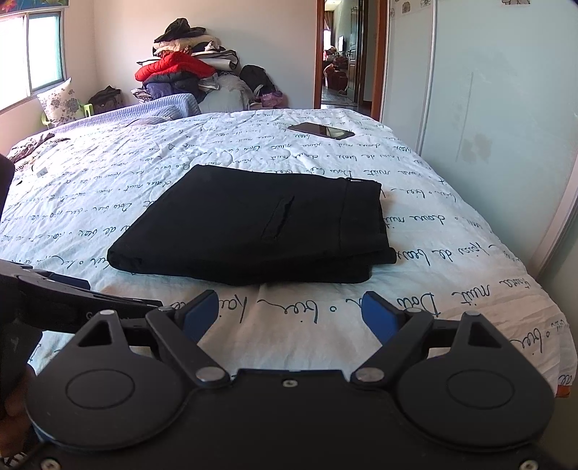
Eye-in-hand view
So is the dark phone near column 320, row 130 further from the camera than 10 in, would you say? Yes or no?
yes
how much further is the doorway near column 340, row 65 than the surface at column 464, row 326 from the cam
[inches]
155.0
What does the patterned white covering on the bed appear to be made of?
Fabric
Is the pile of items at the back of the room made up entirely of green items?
No, it is not.
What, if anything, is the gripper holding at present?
The gripper is not holding anything.
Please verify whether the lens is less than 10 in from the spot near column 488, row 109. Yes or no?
no
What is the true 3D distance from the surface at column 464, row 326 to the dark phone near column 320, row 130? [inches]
24.3
